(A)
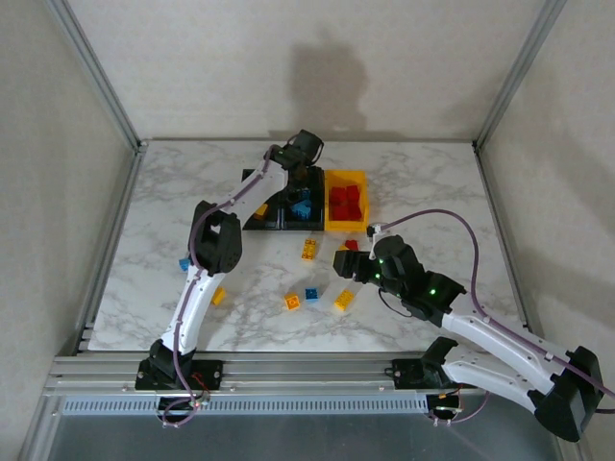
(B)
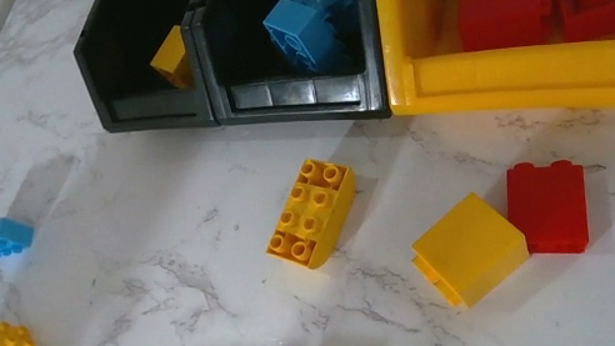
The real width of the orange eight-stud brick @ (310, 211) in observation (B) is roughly 36 mm.
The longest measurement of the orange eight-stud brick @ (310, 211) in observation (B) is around 61 mm.
